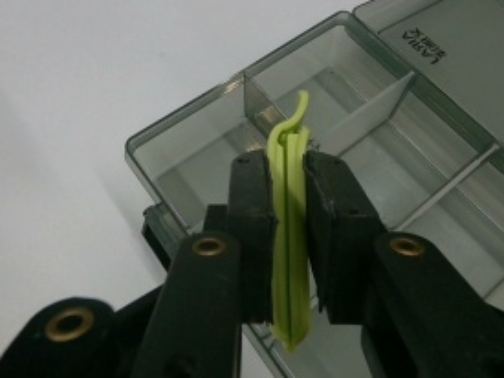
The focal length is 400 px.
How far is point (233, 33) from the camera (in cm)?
25.0
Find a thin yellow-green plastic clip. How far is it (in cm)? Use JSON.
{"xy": [286, 145], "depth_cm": 9.0}
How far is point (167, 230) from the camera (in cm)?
16.3
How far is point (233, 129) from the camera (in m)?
0.22
